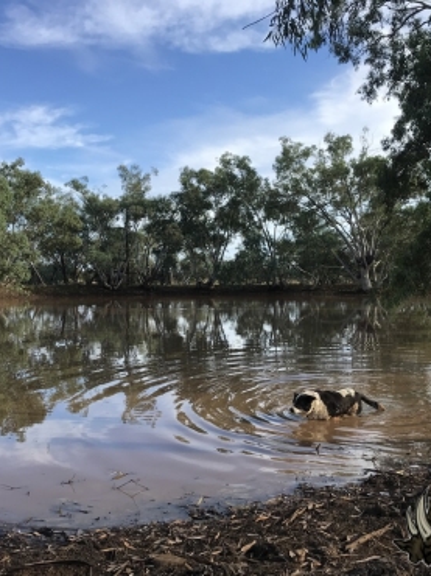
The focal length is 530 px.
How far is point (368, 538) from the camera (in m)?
3.158
